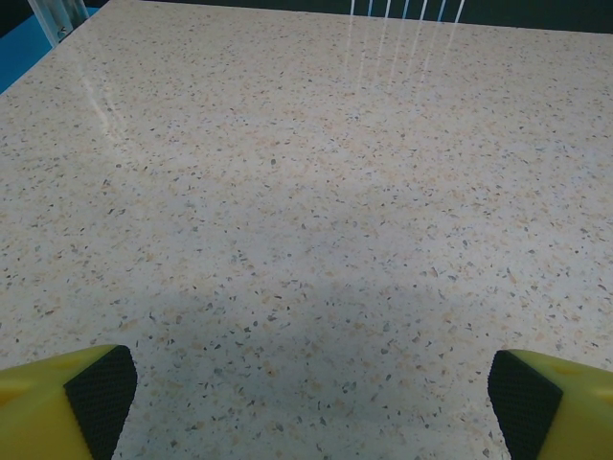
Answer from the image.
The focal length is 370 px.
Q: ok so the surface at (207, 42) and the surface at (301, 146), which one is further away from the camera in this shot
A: The surface at (207, 42).
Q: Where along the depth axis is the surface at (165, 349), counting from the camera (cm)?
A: 16.5 centimetres.
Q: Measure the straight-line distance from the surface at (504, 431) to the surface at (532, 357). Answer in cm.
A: 2.0 centimetres.
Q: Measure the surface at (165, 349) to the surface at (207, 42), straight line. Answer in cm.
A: 29.7 centimetres.
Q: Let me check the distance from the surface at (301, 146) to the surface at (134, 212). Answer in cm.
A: 11.4 centimetres.
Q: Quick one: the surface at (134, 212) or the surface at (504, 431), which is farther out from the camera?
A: The surface at (134, 212).
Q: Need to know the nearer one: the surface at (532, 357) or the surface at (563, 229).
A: The surface at (532, 357).
